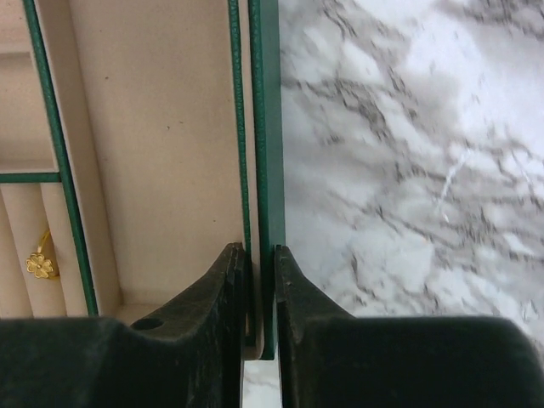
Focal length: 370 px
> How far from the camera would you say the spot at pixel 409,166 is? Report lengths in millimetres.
172 millimetres.
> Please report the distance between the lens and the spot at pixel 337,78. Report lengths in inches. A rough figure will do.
7 inches.
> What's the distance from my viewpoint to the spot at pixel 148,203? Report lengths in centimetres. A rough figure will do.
15 centimetres.
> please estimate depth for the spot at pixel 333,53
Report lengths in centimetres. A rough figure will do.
16 centimetres.
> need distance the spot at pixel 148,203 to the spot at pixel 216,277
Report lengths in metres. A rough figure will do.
0.06 metres.
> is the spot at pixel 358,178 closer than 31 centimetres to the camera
Yes.
